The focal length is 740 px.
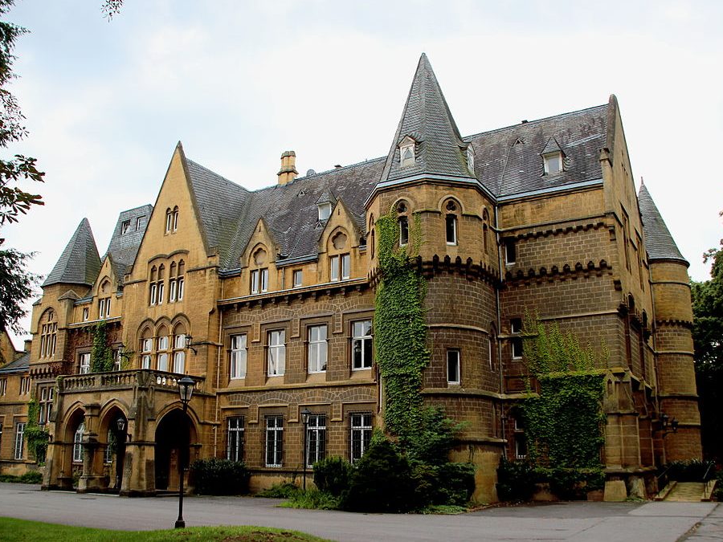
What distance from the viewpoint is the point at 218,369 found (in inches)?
1340

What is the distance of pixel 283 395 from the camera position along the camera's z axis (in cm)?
3187

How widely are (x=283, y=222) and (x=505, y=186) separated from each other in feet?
39.0

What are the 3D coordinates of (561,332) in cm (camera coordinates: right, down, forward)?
(740, 228, 2725)

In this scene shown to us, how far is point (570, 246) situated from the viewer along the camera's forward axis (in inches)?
1099

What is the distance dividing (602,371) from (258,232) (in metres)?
16.7

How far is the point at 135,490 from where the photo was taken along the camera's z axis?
2889cm

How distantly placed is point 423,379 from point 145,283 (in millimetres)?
17738

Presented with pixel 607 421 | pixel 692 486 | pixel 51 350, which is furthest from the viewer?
pixel 51 350

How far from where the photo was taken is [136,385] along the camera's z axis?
30368mm

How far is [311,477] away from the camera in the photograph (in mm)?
30368

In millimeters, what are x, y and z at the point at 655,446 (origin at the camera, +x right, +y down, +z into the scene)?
(13045, 7758, 32673)

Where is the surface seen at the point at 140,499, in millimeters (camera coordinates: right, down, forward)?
(-8200, 8485, 27638)

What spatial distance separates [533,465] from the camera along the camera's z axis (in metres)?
26.4

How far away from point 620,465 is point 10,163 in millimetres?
20709

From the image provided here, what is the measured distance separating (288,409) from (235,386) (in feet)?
10.7

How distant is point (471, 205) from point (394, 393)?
7588 mm

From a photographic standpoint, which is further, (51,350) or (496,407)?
(51,350)

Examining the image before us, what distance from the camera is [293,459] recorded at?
101 ft

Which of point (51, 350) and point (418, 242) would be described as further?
point (51, 350)

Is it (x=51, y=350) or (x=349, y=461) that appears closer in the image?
(x=349, y=461)

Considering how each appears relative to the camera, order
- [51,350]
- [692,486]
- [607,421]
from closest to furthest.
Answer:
[607,421]
[692,486]
[51,350]

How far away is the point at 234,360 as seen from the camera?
34285 millimetres
